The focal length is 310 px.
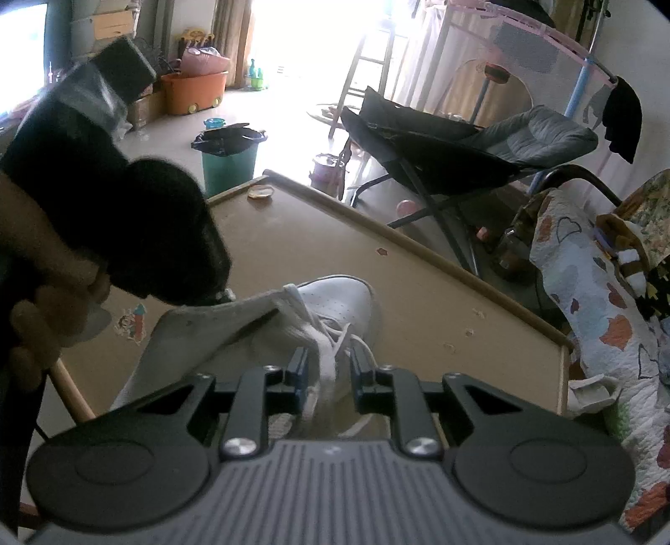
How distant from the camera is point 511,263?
1.16m

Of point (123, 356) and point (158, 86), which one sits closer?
point (123, 356)

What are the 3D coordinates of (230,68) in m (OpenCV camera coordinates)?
(-0.981, -2.056, 2.384)

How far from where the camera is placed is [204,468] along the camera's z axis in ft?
0.15

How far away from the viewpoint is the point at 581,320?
65.1 centimetres

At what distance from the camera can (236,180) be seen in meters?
1.10

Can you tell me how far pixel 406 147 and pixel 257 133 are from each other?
59.9 centimetres

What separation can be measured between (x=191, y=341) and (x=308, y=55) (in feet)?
11.21

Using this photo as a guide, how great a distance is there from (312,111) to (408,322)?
2425 mm

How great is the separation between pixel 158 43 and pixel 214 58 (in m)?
0.68

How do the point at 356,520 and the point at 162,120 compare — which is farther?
the point at 162,120

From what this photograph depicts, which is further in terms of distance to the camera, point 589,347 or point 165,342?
point 589,347

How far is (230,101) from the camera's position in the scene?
7.401 ft

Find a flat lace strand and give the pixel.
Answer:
(329, 356)

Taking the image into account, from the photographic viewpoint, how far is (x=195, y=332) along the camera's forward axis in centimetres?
15.4

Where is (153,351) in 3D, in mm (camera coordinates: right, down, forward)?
(-90, 35, 136)

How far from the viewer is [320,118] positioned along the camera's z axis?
216.2 centimetres

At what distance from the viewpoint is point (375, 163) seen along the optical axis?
1.80 m
